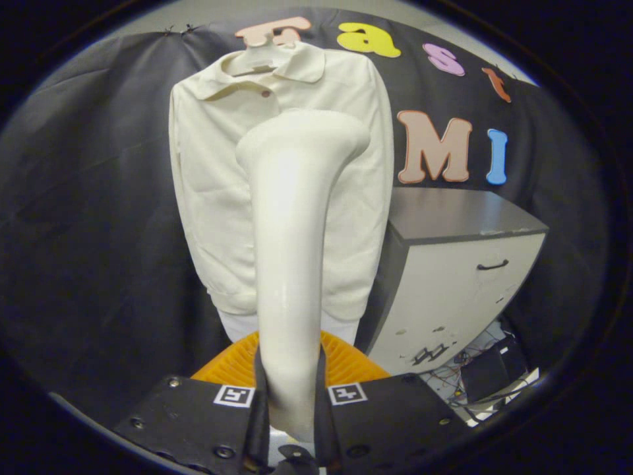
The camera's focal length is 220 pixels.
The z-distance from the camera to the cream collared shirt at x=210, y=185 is 333 millimetres.
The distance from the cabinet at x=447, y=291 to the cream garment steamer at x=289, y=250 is 452 millimetres.
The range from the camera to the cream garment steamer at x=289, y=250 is 98 millimetres.
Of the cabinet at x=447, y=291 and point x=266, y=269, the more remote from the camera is the cabinet at x=447, y=291.
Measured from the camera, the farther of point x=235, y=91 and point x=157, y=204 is point x=157, y=204.
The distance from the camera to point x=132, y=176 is 368 millimetres.
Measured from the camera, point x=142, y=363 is 366 millimetres away.
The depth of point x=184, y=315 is 530 millimetres.
